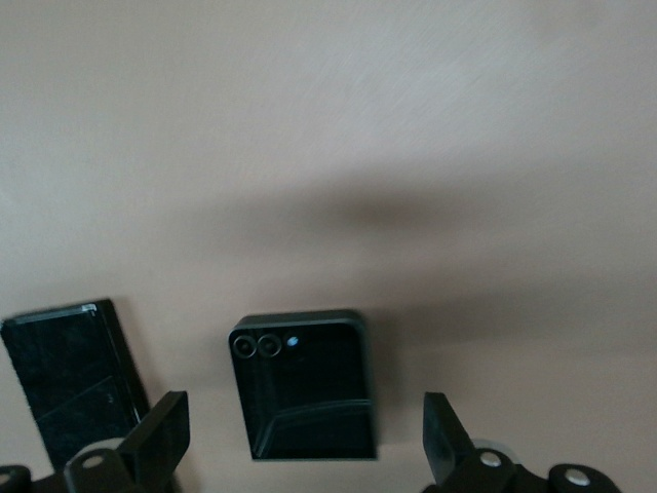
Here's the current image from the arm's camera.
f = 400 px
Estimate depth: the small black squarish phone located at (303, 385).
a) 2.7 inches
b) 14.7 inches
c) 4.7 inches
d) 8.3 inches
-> d) 8.3 inches
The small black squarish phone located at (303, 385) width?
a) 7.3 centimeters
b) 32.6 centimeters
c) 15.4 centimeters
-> a) 7.3 centimeters
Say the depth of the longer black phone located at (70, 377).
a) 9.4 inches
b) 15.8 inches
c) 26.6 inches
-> a) 9.4 inches
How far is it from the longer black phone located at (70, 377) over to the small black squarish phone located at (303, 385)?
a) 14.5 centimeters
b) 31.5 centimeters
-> a) 14.5 centimeters
